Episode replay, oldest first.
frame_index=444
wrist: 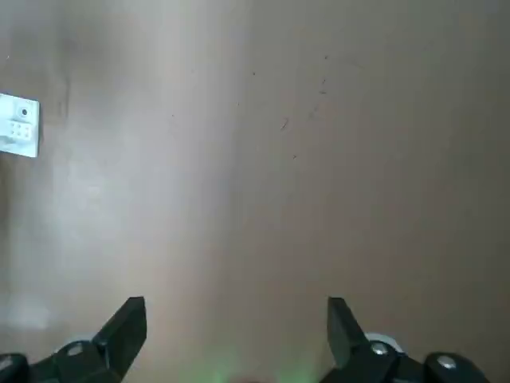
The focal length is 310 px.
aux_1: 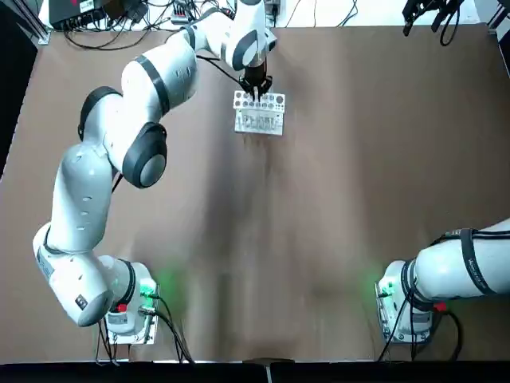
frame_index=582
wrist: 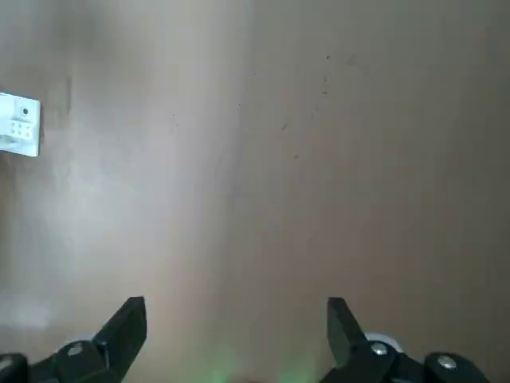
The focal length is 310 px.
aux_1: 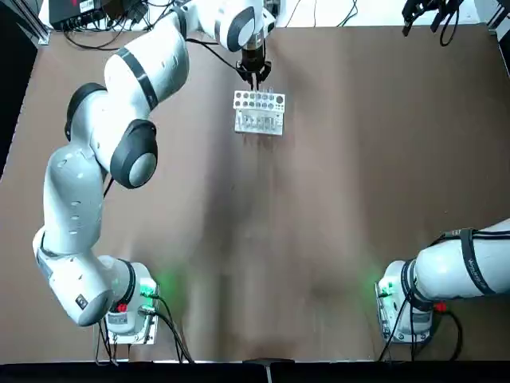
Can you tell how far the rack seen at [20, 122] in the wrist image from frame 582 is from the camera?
53.3 centimetres.
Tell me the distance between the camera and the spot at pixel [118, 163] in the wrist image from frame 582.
55.6 centimetres.
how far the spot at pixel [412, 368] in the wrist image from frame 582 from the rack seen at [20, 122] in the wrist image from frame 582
65.8 centimetres.
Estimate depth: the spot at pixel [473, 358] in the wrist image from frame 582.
64.3 centimetres.
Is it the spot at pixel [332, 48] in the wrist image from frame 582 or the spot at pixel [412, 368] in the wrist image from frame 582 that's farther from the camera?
The spot at pixel [332, 48] in the wrist image from frame 582.
